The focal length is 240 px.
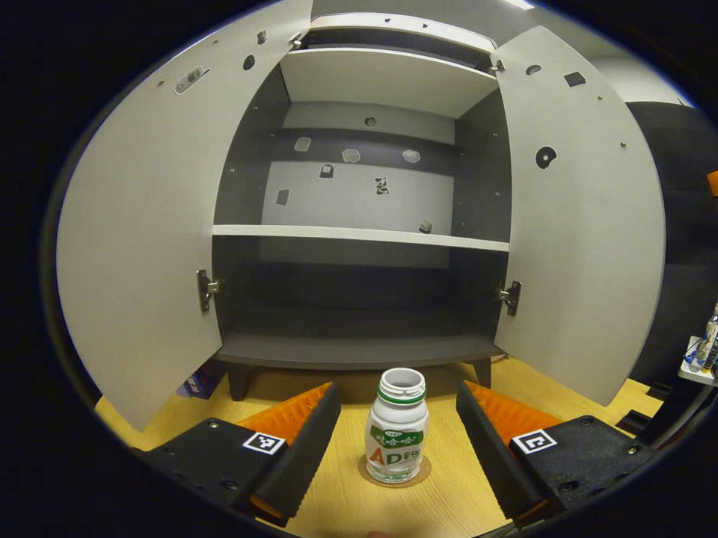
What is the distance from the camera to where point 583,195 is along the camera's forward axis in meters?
0.185

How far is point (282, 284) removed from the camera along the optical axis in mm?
558

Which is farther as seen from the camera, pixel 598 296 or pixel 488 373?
pixel 488 373

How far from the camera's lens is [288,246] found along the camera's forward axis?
0.548m

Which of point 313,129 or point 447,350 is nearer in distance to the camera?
point 447,350

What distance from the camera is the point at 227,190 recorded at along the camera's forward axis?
34.7cm

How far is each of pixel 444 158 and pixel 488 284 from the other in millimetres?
432

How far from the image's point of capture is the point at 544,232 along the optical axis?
26.5cm

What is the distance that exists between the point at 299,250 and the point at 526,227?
47.3 cm

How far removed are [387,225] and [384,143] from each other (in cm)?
26.2

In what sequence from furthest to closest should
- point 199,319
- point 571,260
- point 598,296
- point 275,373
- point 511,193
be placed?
point 275,373, point 511,193, point 199,319, point 571,260, point 598,296

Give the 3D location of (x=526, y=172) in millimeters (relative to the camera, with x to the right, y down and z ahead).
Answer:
(268, -186, 293)

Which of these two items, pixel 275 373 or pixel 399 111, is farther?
pixel 399 111

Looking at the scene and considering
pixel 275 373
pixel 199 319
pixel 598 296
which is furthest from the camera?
pixel 275 373

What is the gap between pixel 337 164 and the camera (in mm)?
566

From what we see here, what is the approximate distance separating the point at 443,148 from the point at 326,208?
0.388 metres

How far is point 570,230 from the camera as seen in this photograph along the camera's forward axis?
0.214m

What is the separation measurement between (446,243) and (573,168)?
230 millimetres

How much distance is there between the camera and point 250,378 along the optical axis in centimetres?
39.9

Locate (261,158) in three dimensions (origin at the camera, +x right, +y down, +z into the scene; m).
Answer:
(-0.237, -0.284, 0.467)

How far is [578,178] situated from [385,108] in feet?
1.863

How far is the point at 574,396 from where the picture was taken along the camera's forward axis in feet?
0.916

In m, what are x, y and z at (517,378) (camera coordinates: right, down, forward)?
(0.342, 0.283, 0.393)
